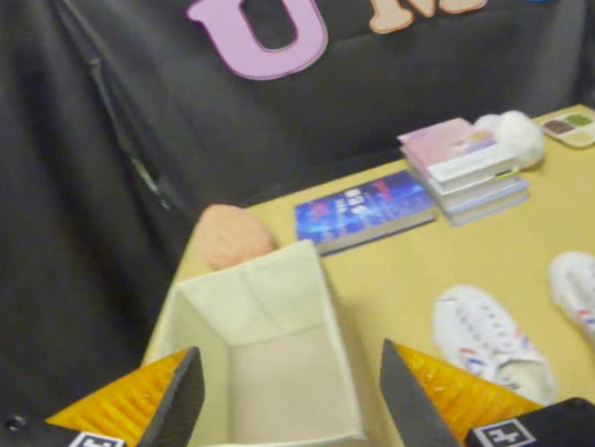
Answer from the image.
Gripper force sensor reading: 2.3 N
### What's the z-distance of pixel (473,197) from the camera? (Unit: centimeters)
Around 58.7 centimetres

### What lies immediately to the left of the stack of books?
A book with a blue cover.

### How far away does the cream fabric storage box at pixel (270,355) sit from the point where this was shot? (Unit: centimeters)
Around 48.3 centimetres

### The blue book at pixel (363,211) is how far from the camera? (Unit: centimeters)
Around 66.3 centimetres

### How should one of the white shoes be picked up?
Gently, by its side or heel.

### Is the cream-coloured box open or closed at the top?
The cream-coloured box is open at the top.

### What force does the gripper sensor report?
2.3 N

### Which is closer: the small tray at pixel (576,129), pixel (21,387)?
Pixel (21,387)

